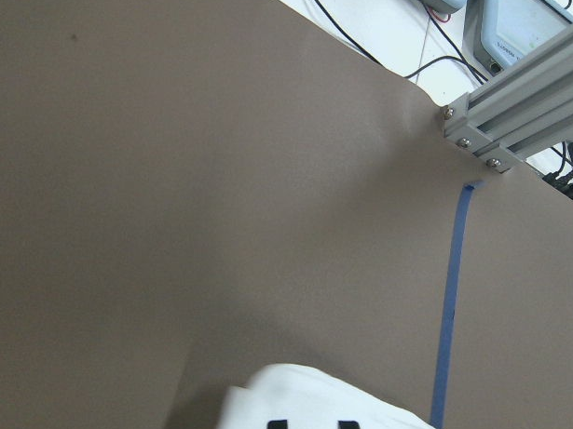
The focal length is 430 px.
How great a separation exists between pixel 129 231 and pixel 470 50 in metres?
0.562

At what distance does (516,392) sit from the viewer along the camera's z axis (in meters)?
0.297

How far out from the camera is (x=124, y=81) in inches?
9.41

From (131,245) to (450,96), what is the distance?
18.48 inches

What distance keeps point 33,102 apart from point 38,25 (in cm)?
4.7

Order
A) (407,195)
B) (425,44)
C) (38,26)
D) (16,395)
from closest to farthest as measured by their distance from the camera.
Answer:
(16,395), (38,26), (407,195), (425,44)

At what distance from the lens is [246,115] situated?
0.881ft

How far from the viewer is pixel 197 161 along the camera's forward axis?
0.244m

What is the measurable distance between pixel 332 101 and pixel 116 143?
0.493 ft

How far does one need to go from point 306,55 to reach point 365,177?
9.7 centimetres

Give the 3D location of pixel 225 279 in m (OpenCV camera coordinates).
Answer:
(-0.032, 0.035, 0.229)

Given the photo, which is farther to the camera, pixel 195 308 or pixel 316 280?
pixel 316 280

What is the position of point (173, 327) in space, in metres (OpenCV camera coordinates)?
(-0.055, 0.055, 0.210)

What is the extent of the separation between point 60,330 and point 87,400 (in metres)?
0.032

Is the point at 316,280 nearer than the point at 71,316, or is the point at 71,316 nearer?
the point at 71,316

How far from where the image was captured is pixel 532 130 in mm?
310

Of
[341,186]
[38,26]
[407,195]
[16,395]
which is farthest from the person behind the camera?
[407,195]

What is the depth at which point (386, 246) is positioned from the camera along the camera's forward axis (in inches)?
11.23

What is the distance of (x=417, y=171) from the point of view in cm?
32.1

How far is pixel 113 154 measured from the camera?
0.223m

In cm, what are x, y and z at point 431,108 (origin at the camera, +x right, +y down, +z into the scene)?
(11.6, -8.5, 34.8)

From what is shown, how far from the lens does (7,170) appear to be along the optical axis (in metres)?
0.199

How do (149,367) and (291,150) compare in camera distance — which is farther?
(291,150)
